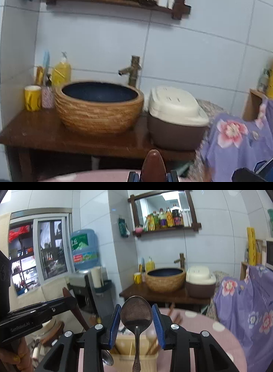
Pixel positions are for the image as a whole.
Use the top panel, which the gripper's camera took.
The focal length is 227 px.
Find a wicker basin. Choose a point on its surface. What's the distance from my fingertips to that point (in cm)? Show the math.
Where the fingertips would meet: pixel (152, 179), depth ≈ 13.1 cm
Wicker basin: pixel (99, 109), depth ≈ 79.2 cm
Ahead = object depth - fingertip depth = 79.2 - 13.1 = 66.1 cm
Right of the fingertips ≈ -19.1 cm
Down from the fingertips ≈ -7.4 cm
Straight-line distance = sqrt(ahead^2 + right^2 + down^2) = sqrt(66.1^2 + (-19.1)^2 + (-7.4)^2) = 69.2 cm
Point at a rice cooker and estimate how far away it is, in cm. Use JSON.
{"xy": [176, 118], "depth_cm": 79.1}
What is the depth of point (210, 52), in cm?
122.4
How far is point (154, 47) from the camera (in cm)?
116.7
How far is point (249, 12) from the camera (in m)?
1.159
